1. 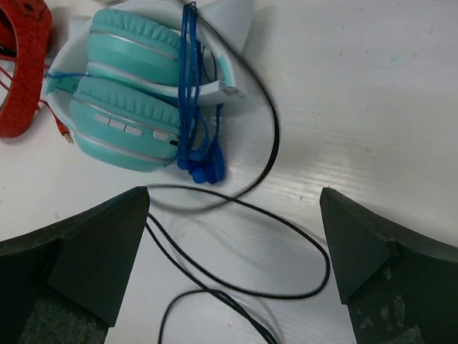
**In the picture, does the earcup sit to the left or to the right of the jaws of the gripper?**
Left.

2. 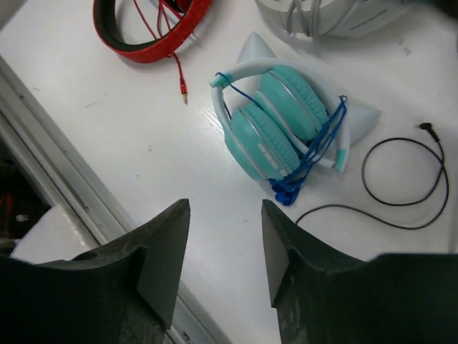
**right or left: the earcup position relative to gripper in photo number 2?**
Right.

